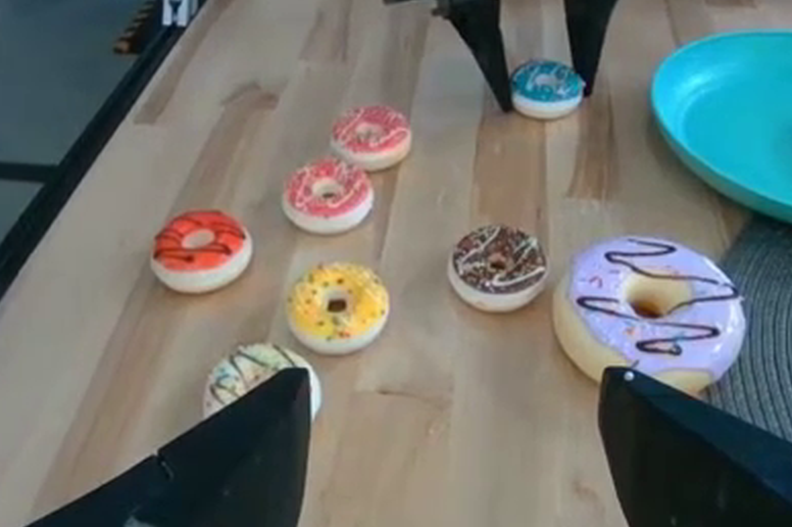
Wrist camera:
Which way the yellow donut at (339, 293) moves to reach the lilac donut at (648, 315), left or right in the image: right.
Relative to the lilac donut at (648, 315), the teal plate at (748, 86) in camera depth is farther.
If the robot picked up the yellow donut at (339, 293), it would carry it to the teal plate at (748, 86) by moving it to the right in the frame.
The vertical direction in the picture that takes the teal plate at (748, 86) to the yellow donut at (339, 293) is down.
